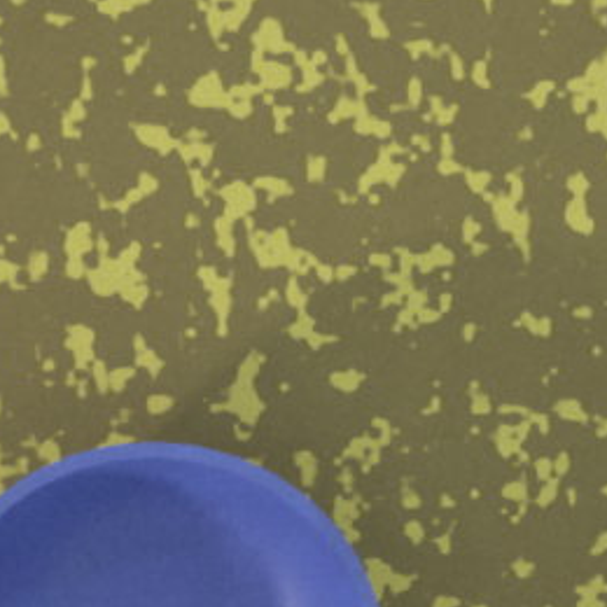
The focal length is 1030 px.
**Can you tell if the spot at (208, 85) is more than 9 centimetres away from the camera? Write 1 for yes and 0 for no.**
1

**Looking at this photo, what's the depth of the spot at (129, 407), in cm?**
22.2

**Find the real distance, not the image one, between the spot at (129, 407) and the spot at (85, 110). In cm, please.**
6.3

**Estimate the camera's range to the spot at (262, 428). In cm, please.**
22.4

